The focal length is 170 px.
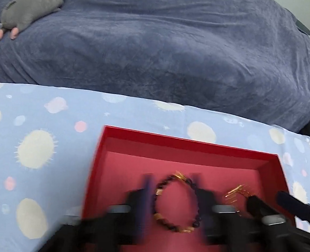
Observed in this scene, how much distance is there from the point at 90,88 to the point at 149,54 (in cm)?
29.0

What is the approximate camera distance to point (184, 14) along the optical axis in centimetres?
77.0

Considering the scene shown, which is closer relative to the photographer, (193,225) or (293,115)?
(193,225)

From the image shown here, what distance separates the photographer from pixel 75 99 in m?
0.249

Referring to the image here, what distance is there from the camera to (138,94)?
707mm

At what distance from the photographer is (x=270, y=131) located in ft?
0.990

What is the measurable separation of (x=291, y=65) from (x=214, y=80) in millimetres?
704

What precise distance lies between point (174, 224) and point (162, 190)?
42 millimetres

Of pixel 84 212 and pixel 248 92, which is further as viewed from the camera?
pixel 248 92

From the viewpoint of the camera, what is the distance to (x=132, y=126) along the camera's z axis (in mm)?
238

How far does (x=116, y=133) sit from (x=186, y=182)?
0.102 meters

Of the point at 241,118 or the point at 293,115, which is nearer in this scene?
the point at 241,118

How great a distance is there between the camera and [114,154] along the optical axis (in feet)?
0.648

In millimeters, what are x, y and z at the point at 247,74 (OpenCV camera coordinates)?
(424, -249, 655)

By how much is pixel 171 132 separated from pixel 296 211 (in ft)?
0.673

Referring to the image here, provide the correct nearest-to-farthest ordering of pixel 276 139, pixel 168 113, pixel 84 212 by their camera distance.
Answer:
pixel 84 212 < pixel 168 113 < pixel 276 139

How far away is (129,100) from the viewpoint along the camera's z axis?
0.888 ft

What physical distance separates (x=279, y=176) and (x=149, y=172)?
18.4 centimetres

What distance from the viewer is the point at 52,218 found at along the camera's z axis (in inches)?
5.26

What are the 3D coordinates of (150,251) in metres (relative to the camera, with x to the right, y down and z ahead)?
(-0.008, 0.129, 0.134)

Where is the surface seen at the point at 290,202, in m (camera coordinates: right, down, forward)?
(0.156, 0.088, 0.128)

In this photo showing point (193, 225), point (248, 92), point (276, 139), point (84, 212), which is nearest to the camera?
point (84, 212)

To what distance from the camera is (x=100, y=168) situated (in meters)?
0.166
